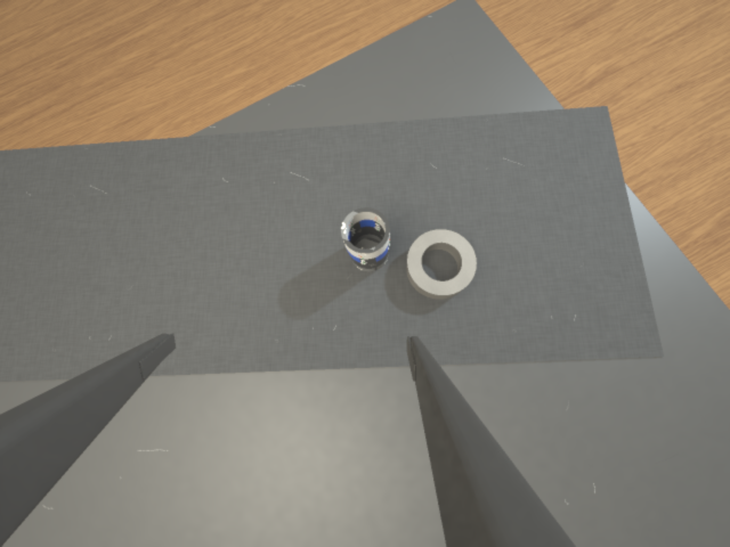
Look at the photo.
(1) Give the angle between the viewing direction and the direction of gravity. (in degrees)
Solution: Approx. 14 deg
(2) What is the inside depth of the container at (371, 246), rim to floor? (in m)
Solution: Approx. 0.054 m
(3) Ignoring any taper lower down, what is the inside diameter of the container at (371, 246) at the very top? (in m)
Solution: Approx. 0.028 m
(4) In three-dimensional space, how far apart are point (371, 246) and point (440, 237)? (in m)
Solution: Approx. 0.059 m
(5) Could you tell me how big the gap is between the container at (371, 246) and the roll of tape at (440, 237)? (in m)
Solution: Approx. 0.016 m
